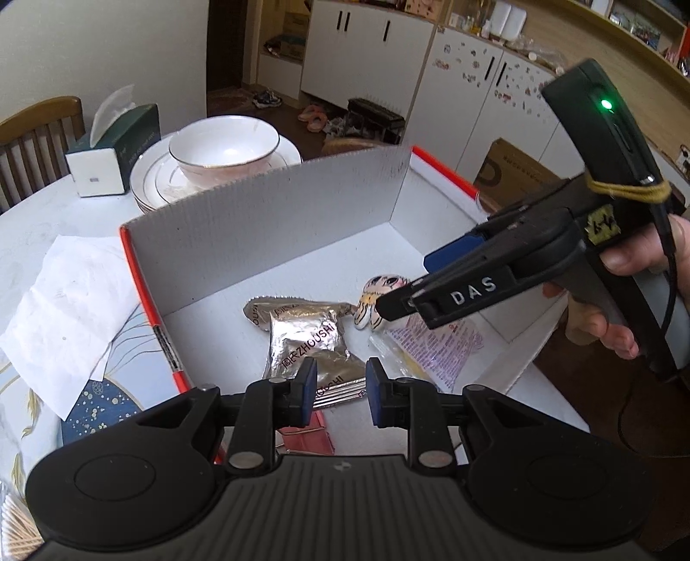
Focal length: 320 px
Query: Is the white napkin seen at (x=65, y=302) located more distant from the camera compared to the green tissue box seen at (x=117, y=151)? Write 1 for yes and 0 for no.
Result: 0
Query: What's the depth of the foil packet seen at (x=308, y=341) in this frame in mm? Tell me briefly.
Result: 227 millimetres or so.
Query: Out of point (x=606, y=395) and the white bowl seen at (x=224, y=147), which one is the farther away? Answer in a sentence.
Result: Point (x=606, y=395) is the more distant one.
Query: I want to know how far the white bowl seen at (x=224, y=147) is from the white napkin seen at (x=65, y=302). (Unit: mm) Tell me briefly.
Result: 241 millimetres
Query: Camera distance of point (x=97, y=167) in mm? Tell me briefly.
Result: 300 millimetres from the camera.
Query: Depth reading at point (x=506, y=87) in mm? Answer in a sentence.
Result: That's 1260 millimetres.
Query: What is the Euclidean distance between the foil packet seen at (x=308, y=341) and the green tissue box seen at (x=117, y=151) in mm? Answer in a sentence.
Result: My estimate is 330 millimetres.
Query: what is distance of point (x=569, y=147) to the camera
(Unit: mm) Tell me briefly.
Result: Estimated at 1191 millimetres.
